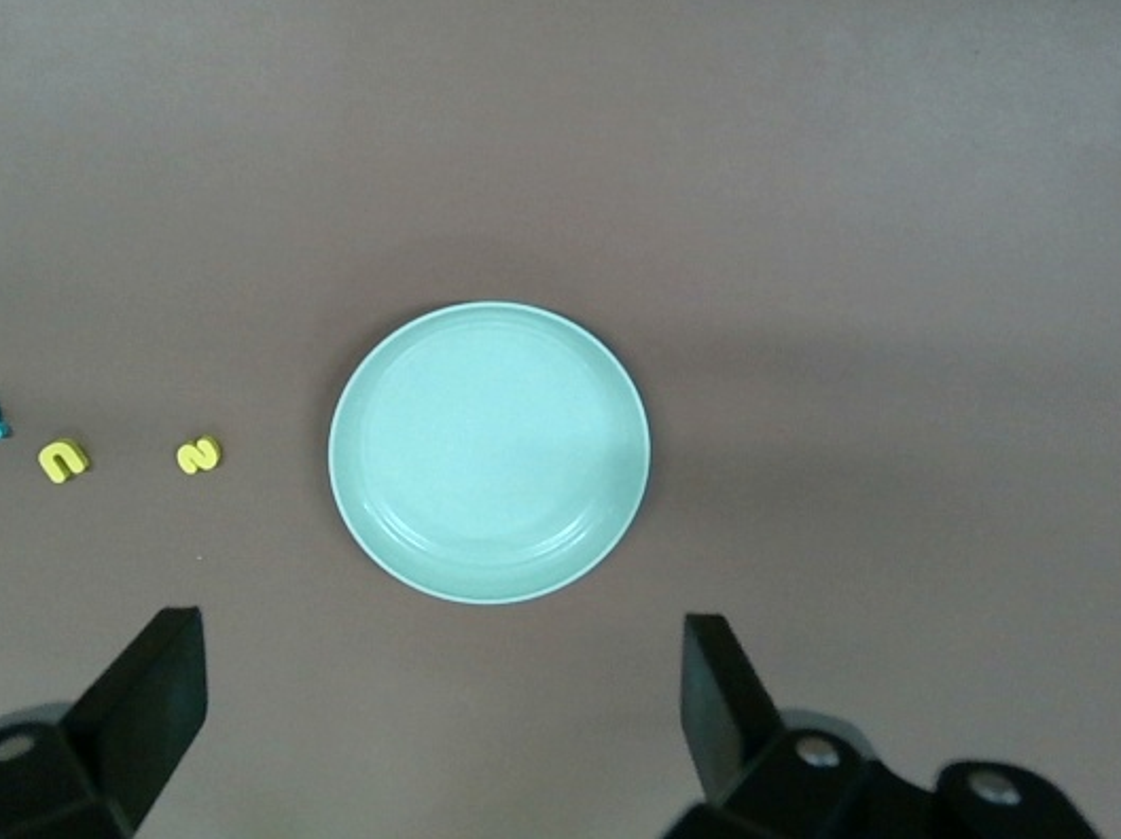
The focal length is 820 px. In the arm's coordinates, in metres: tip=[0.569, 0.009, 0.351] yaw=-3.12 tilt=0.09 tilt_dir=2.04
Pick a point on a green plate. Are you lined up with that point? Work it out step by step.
Green plate: pixel (488, 452)
Spot straight below the gripper: (459, 322)
Offset right in the picture ≈ 0.016 m
Offset up in the picture ≈ -0.088 m
Picture right, in the arm's axes = (cos(yaw), sin(yaw)) = (cos(-3.12), sin(-3.12)) = (-1.000, -0.022)
Picture up, in the arm's axes = (-sin(yaw), cos(yaw)) = (0.022, -1.000)
Move = offset right · picture right + offset up · picture up = 0.016 · (-1.000, -0.022) + (-0.088) · (0.022, -1.000) = (-0.018, 0.088) m
New position = tip + move = (0.569, 0.009) + (-0.018, 0.088) = (0.551, 0.097) m
Length of the move = √((-0.018)² + 0.088²) = 0.090 m
Lined up (within 0.02 m)? 0.090 ≥ 0.02, so no
